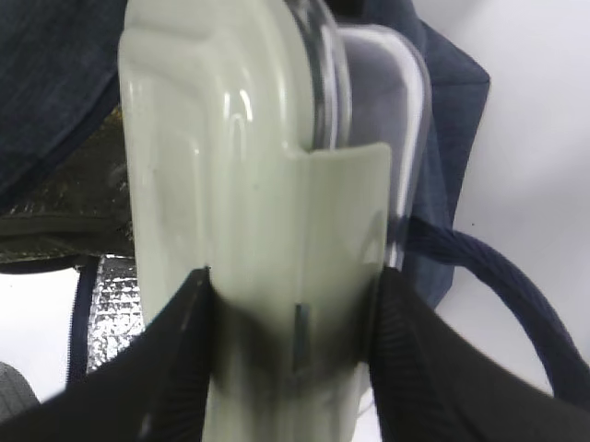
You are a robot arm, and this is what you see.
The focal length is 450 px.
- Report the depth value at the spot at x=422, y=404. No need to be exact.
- about 7 centimetres
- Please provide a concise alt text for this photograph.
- A close-up view from a gripper of pale green plastic in front of dark blue fabric on a white surface.
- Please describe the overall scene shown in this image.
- A smooth, pale green plastic object fills the centre of the view, with the dark fingers of a gripper at the lower edge. Behind it are dark blue fabric, a shiny silver lining and a dark blue strap. The background on the right is a plain white surface.
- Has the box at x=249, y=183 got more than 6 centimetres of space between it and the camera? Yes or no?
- yes
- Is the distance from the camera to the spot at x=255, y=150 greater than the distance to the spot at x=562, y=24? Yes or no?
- no
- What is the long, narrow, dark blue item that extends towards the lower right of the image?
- It appears to be a fabric strap or cord.
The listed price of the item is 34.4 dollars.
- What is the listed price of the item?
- The listed price of the item is 34.4 dollars.
